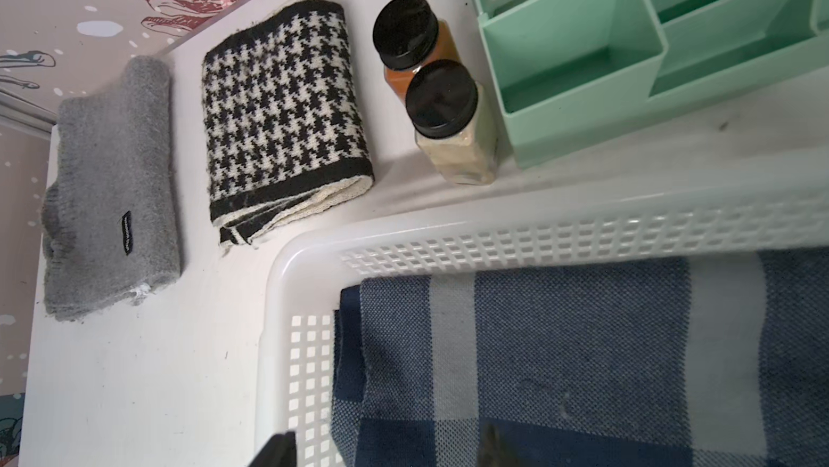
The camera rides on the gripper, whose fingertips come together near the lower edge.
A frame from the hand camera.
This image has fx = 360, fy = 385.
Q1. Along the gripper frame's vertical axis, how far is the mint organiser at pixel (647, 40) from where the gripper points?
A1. Up 9.5 cm

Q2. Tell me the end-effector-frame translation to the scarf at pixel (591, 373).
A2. Right 12.4 cm, down 7.2 cm and forward 10.0 cm

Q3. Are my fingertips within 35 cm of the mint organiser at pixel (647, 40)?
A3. Yes

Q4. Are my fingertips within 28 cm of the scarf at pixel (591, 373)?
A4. Yes

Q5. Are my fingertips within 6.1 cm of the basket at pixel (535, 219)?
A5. No

